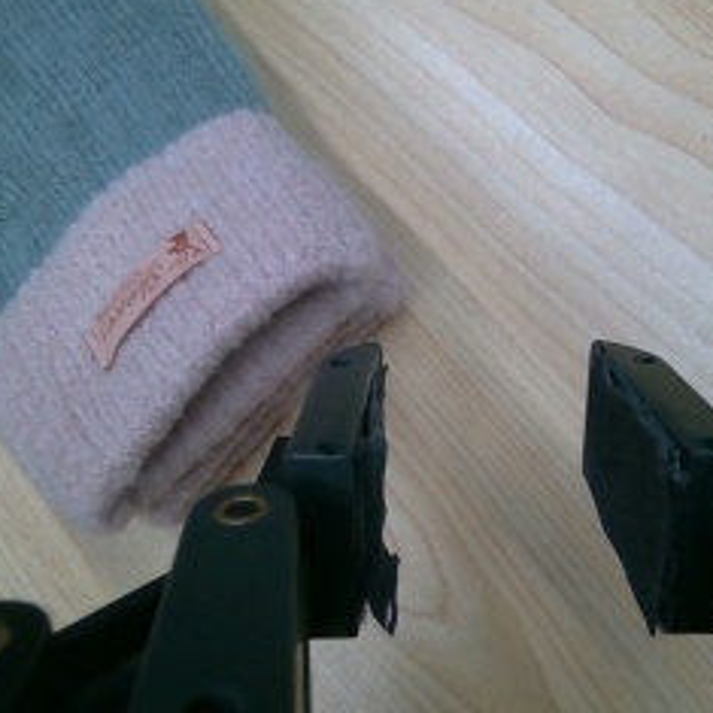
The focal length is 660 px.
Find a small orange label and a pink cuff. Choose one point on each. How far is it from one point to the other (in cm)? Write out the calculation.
Small orange label: pixel (192, 247), depth ≈ 12.2 cm
Pink cuff: pixel (128, 435), depth ≈ 11.3 cm
Offset across the image ≈ 3.5 cm
Depth offset = 12.2 − 11.3 = 0.9 cm
Total distance = √(offset across the image² + depth offset²) = √(3.5² + 0.9²) = 3.6 cm
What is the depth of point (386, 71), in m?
0.171
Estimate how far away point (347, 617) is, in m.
0.075
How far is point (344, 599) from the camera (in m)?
0.075
